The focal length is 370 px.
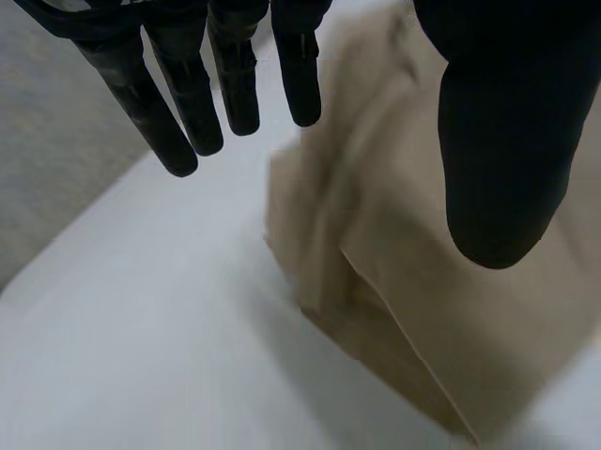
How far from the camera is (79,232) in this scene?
0.564 metres

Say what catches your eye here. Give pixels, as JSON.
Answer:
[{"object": "tan cloth", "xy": [441, 308]}]

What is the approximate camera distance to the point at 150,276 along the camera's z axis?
44.1 cm

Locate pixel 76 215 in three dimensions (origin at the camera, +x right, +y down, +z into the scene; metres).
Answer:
(-0.384, -0.022, 0.625)

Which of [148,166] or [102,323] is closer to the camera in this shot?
[102,323]

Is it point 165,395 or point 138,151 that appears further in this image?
point 138,151

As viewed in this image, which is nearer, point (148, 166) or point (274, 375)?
point (274, 375)

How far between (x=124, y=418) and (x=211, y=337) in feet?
0.355

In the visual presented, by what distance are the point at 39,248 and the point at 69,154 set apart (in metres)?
0.173

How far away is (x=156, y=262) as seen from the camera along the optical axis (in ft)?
1.480

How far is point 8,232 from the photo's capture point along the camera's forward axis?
22.83 inches

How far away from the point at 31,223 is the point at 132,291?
294 millimetres

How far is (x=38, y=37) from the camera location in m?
0.509

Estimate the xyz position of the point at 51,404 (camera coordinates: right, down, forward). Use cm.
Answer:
(-26.3, 18.6, 38.5)

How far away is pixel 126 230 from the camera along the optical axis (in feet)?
1.695

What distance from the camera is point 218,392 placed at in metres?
0.319

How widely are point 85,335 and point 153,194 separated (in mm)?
212

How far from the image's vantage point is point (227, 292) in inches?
14.99
